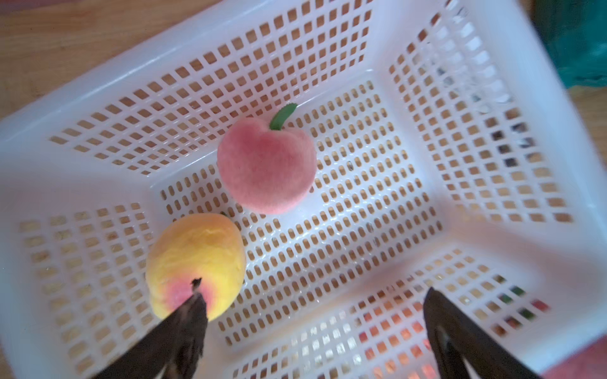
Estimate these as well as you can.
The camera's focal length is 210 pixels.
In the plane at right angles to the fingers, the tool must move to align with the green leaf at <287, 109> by 19 millimetres left and 53 millimetres up.
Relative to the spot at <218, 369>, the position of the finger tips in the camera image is higher.
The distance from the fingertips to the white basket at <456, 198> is 196 millimetres.
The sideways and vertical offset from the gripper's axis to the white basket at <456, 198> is 151 millimetres right and 21 millimetres down.
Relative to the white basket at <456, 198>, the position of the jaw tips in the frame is lower.
